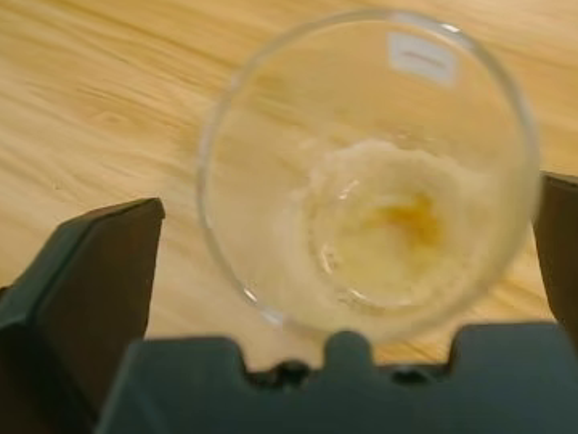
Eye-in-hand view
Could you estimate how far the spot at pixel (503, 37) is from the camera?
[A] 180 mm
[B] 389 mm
[A] 180 mm

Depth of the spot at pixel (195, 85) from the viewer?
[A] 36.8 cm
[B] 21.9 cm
[B] 21.9 cm

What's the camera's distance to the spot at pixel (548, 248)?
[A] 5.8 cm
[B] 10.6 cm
[B] 10.6 cm

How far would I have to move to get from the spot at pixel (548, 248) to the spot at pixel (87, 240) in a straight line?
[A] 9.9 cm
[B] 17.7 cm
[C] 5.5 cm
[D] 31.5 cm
[A] 9.9 cm

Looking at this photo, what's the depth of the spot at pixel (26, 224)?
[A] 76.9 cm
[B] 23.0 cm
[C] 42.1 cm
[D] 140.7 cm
[B] 23.0 cm

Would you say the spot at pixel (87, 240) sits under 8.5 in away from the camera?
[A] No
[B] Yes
[B] Yes

